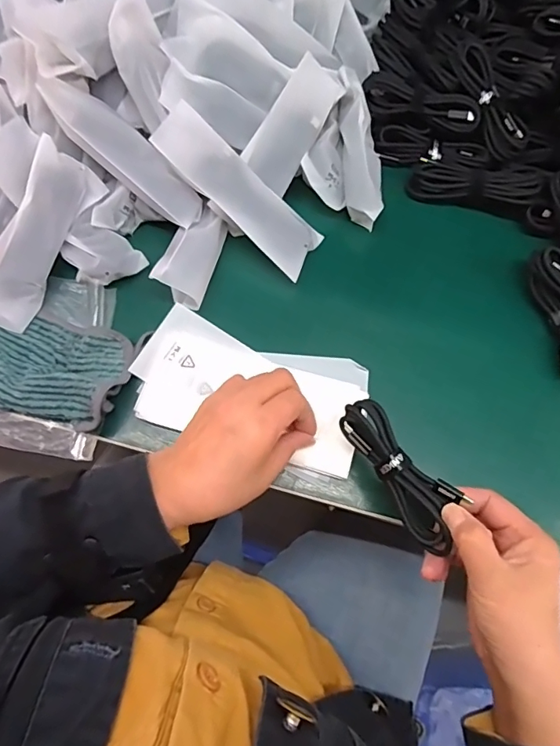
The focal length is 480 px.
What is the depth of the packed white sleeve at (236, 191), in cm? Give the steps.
Endpoints: (164, 120), (305, 260)
Physical span ≈ 16.6 cm
Span in pixels = √((305 - 164)² + (260 - 120)²) = 199 px
Depth = focal length × physical span / span in pixels = 480 × 16.6 / 199 = 40.0 cm
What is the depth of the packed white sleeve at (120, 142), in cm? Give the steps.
Endpoints: (38, 78), (199, 217)
Physical span ≈ 17.4 cm
Span in pixels = √((199 - 38)² + (217 - 78)²) = 213 px
Depth = focal length × physical span / span in pixels = 480 × 17.4 / 213 = 39.2 cm
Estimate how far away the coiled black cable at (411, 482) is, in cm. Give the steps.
Endpoints: (340, 423), (452, 540)
Physical span ≈ 11.2 cm
Span in pixels = √((452 - 340)² + (540 - 423)²) = 162 px
Depth = focal length × physical span / span in pixels = 480 × 11.2 / 162 = 33.2 cm
